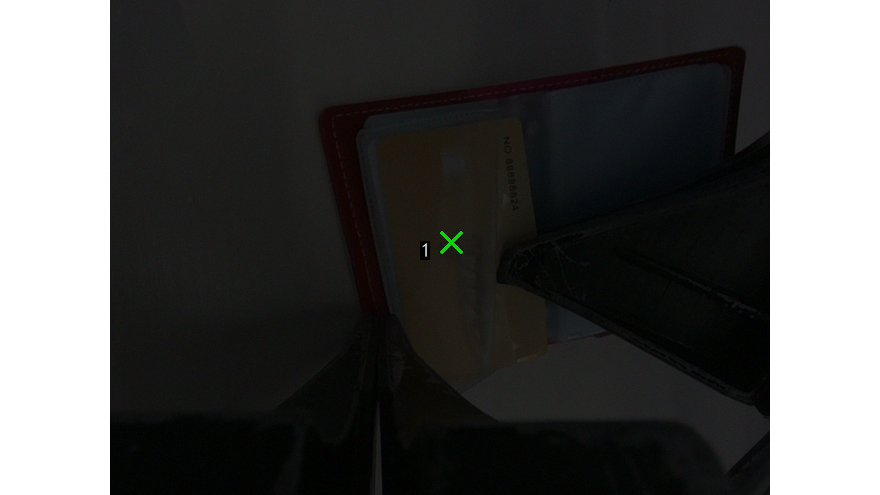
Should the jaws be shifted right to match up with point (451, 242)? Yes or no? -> Yes.
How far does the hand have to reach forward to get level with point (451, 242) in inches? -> 0.8 inches.
